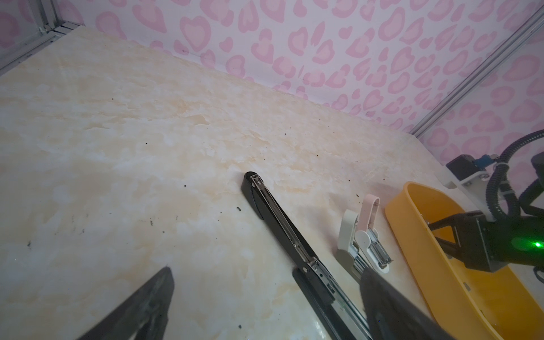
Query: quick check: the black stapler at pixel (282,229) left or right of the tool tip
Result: The answer is right.
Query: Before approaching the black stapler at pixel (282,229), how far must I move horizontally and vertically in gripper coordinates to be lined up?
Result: It's 2.6 centimeters to the right and 9.0 centimeters down in the gripper's frame.
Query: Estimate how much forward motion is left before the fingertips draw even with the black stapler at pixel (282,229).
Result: Close to 12.8 centimeters.
